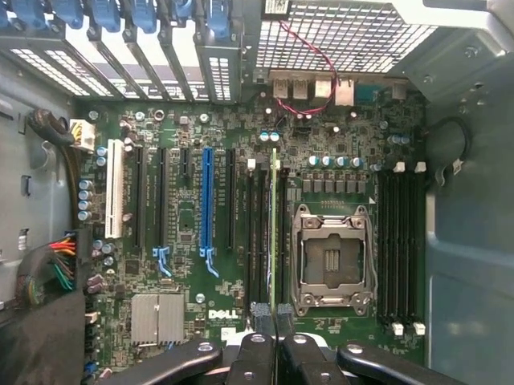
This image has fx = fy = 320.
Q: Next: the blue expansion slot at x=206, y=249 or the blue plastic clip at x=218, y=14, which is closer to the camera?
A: the blue plastic clip
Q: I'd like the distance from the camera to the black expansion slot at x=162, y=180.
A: about 0.285 meters
